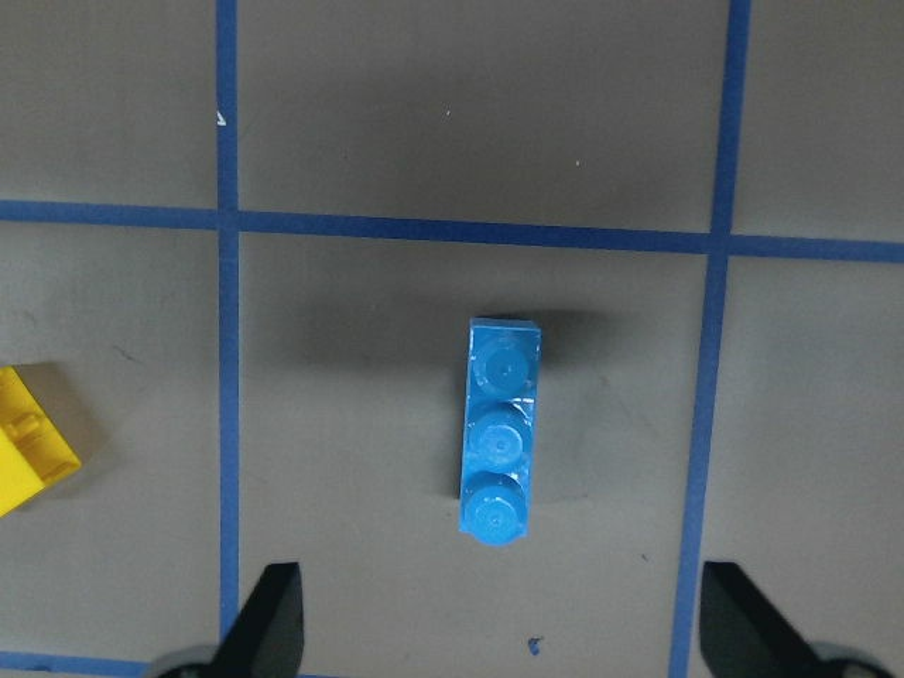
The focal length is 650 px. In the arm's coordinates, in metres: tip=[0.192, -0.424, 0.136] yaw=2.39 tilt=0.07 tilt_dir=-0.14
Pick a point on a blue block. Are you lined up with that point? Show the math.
Blue block: at (497, 431)
Where the gripper would land: (500, 443)
Offset right in the image ≈ -0.001 m
Offset up in the image ≈ 0.006 m
Image right, in the arm's axes = (cos(yaw), sin(yaw)) = (cos(2.39), sin(2.39)) = (-0.731, 0.683)
Image up, in the arm's axes = (-sin(yaw), cos(yaw)) = (-0.683, -0.731)
Move = offset right × image right + offset up × image up = -0.001 × (-0.731, 0.683) + 0.006 × (-0.683, -0.731) = (-0.003, -0.005) m
Target = tip + move = (0.192, -0.424) + (-0.003, -0.005) = (0.189, -0.429) m
Distance to move = √((-0.003)² + (-0.005)²) = 0.006 m
Lined up (within 0.02 m)? 0.006 < 0.02, so yes
